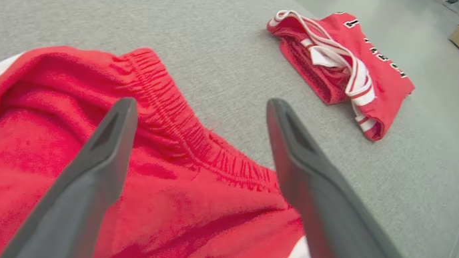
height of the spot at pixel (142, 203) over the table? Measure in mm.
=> 45 mm.
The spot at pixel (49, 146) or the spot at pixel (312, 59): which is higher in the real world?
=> The spot at pixel (49, 146).
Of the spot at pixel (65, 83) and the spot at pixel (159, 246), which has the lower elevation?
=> The spot at pixel (159, 246).
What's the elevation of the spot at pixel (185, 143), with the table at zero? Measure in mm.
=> 38 mm.
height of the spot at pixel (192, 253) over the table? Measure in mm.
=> 21 mm.
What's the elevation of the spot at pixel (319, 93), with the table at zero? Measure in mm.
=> 0 mm.
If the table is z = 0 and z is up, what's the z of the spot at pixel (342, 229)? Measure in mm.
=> 122 mm.
